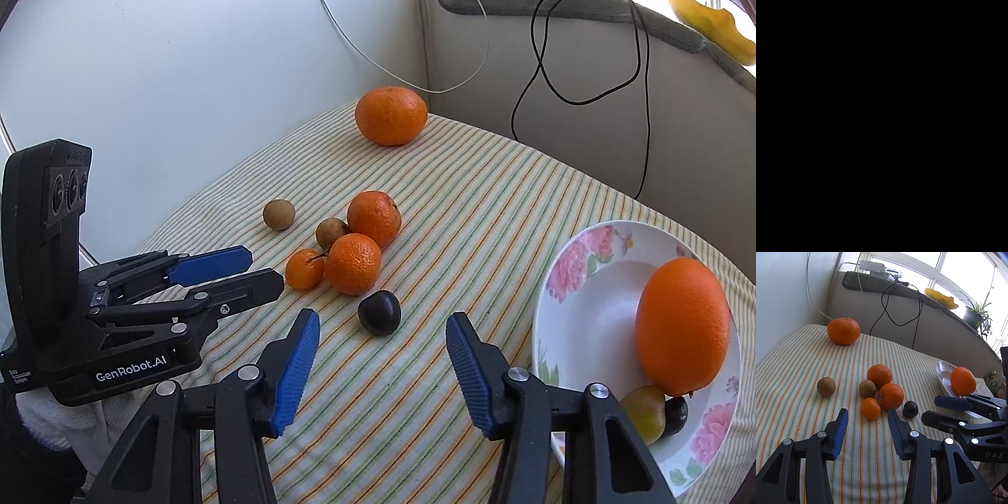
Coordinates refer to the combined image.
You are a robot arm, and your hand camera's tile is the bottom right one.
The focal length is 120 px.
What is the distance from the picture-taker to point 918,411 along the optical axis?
166mm

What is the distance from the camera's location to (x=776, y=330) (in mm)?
155

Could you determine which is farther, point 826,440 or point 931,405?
point 931,405

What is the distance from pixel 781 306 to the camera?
139mm

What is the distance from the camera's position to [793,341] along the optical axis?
0.196m

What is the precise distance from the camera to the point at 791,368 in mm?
150

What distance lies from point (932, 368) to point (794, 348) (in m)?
0.333

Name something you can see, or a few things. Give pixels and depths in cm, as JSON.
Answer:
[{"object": "brown kiwi", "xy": [868, 388], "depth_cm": 15.6}, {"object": "large orange", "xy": [843, 330], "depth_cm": 21.4}, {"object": "small tangerine", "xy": [871, 408], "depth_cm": 13.5}]

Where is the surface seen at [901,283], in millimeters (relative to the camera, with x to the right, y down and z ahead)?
(104, -421, 405)

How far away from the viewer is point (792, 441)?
0.184 ft

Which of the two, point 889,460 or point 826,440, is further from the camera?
point 889,460

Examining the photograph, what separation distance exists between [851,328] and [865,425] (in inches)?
7.25

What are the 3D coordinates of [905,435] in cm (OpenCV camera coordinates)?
(1.7, 4.0, 7.6)

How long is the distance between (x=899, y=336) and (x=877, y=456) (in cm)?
48.9

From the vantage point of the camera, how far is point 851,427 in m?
0.124

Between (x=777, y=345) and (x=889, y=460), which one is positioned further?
(x=777, y=345)

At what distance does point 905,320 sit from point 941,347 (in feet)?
0.791

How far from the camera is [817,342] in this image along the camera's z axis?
0.219 meters
